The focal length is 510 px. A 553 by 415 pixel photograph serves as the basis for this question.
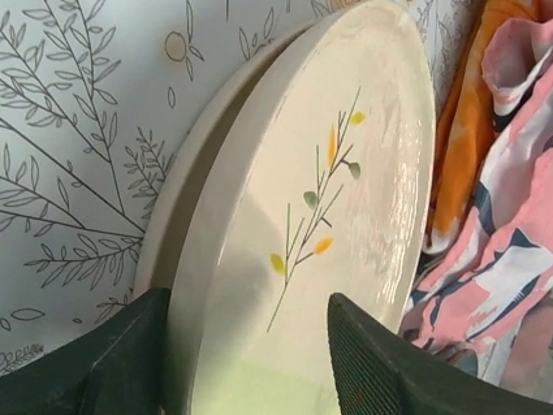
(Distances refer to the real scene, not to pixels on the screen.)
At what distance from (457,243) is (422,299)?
44 millimetres

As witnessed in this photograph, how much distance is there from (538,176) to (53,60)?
285 millimetres

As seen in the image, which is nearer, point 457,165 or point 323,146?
point 323,146

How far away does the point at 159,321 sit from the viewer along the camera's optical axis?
130 millimetres

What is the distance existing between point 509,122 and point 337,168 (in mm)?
149

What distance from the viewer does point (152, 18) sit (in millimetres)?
144

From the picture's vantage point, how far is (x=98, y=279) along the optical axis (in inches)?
5.79

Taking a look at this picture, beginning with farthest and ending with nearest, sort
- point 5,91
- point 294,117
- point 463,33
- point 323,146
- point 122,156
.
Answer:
point 463,33 > point 323,146 > point 294,117 > point 122,156 > point 5,91

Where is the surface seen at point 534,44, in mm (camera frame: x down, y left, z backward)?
(-91, -145, -299)

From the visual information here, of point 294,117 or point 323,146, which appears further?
point 323,146

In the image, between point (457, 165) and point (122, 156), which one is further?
point (457, 165)

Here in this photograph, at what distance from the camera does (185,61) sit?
6.18 inches

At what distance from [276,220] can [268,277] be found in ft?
0.071

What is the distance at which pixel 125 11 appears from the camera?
136 millimetres

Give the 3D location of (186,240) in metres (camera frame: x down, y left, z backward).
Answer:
(0.009, 0.024, -0.134)

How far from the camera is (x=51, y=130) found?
0.126m

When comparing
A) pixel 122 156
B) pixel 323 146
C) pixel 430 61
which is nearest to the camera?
pixel 122 156

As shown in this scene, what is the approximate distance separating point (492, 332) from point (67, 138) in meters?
0.397

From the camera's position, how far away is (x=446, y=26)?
309 millimetres

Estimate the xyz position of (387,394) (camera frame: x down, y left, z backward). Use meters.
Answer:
(0.031, -0.018, -0.083)

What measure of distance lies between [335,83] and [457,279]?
19.0 centimetres

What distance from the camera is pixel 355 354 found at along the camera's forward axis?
4.20 inches

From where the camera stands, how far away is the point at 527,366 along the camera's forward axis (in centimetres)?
50.7
